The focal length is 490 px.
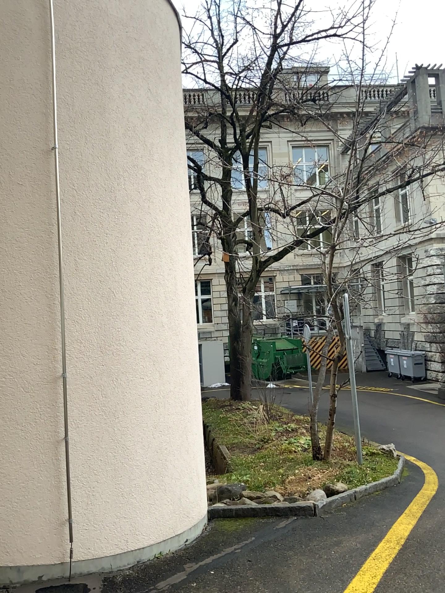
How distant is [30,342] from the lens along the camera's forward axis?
3.17 meters

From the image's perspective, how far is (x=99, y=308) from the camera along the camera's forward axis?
3400 mm

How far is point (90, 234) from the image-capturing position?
340cm

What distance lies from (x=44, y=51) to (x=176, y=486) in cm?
327

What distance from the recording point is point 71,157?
3377mm

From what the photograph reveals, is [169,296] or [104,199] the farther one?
[169,296]

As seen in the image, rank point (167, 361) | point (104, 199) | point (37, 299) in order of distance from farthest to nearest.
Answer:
1. point (167, 361)
2. point (104, 199)
3. point (37, 299)

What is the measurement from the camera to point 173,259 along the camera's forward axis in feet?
13.0

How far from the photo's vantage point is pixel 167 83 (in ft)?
13.4

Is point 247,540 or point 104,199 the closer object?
point 104,199

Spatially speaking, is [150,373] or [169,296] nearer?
[150,373]

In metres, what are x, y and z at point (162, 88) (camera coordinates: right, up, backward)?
(-0.49, 1.66, -4.06)

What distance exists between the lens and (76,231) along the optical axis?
3.34 meters

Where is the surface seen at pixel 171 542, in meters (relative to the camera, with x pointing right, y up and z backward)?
(-0.37, -1.89, -3.69)

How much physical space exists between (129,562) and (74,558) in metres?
0.40

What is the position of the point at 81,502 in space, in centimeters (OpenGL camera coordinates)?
(-91, -139, -321)

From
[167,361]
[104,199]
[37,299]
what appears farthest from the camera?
[167,361]

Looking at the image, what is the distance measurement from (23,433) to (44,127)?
6.56ft

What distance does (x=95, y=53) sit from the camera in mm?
3529

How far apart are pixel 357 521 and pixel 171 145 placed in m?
3.51

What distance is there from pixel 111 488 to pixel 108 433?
14.5 inches

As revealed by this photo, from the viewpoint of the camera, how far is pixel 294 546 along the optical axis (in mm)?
3689

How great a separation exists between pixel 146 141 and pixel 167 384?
6.19 ft
